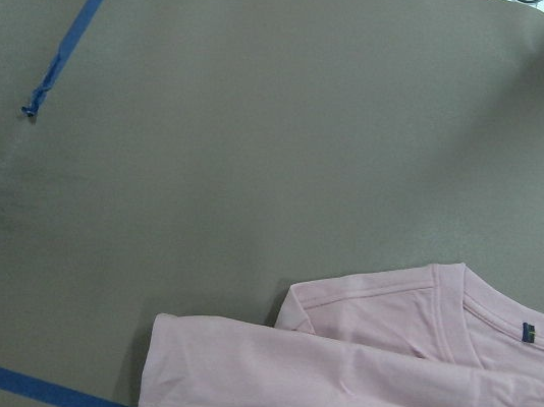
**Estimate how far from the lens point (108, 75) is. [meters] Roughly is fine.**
0.33 m.

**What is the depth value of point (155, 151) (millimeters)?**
312 mm.

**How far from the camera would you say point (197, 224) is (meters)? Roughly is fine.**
0.30 m.

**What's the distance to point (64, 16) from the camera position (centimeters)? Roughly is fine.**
34 cm.

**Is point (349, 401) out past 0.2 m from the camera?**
Yes.

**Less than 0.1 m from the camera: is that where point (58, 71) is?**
No.

